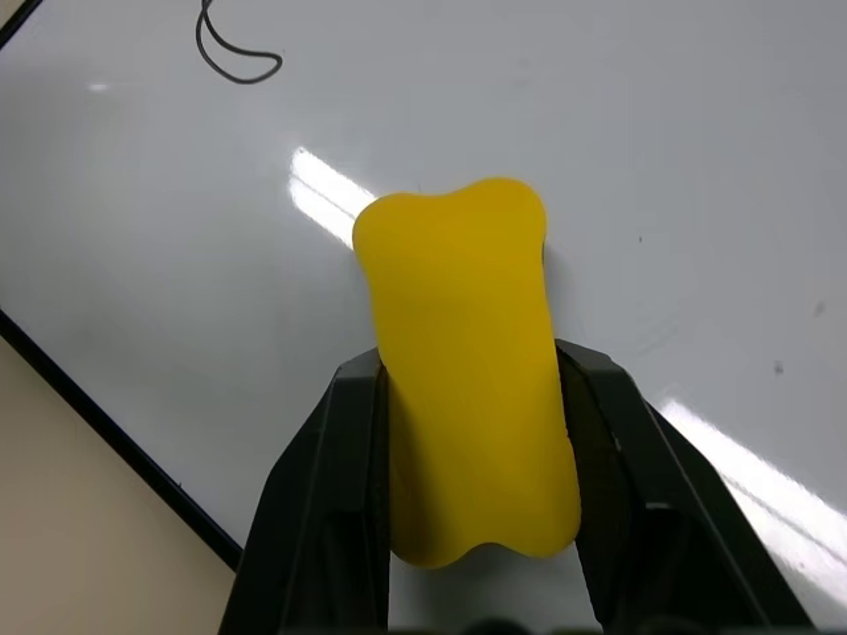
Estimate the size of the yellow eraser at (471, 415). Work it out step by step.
True span ≈ 6.1 cm
Opposite edges: (445, 195), (487, 542)
Apparent span = √((487 − 445)² + (542 − 195)²) = 350 px
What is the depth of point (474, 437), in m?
0.08
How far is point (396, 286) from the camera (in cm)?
9.2
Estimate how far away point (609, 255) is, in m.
0.11
